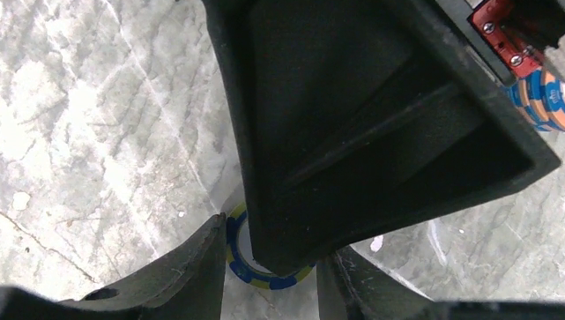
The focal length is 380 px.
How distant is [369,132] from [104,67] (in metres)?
0.12

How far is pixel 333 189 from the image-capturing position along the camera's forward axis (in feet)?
0.29

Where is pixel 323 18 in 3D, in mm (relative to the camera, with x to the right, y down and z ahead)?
(8, -26, 71)

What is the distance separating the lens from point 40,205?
147 mm

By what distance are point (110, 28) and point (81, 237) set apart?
8.1cm

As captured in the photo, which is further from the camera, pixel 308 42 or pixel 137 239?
pixel 137 239

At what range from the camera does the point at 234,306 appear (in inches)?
6.13

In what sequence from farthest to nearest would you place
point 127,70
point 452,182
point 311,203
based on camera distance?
point 127,70
point 311,203
point 452,182

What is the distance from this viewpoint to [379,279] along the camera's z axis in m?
0.09

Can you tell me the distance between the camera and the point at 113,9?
146 mm

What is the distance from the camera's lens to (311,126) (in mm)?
81

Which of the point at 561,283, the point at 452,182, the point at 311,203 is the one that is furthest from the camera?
the point at 561,283

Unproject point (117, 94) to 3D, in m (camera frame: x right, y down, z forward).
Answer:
(-0.063, -0.025, 0.147)

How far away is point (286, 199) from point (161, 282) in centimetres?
3.4

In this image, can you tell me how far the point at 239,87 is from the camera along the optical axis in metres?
0.08

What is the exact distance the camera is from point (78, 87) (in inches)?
5.75

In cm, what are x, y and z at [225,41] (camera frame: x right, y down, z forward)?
(-1.1, -2.2, 7.3)

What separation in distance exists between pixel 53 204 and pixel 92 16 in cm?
7.3

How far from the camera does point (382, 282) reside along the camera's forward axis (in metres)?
0.08

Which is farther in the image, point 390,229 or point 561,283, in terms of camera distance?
point 561,283

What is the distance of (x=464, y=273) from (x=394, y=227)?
106 mm

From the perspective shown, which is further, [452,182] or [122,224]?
[122,224]
